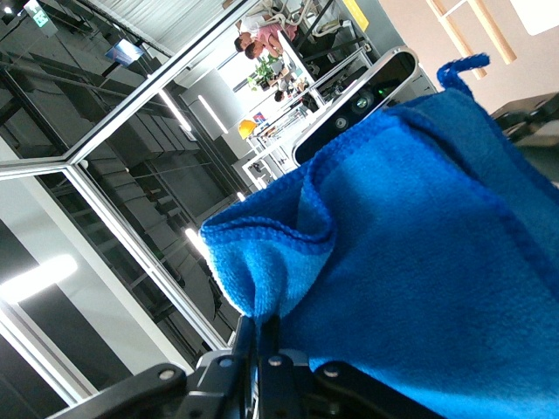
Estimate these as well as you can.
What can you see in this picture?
A blue cloth is held by a black gripper in a bright indoor workspace, with people, a plant and white furniture in the background, all appearing tilted.
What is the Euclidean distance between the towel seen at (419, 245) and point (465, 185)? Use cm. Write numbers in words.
Three centimetres
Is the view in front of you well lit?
Yes, it is brightly lit, with several glowing strip lights in view.
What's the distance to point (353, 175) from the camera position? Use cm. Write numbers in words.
Fifteen centimetres
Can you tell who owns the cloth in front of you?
No, I can't tell who owns it from this photo.
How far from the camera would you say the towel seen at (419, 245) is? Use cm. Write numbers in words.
Fourteen centimetres
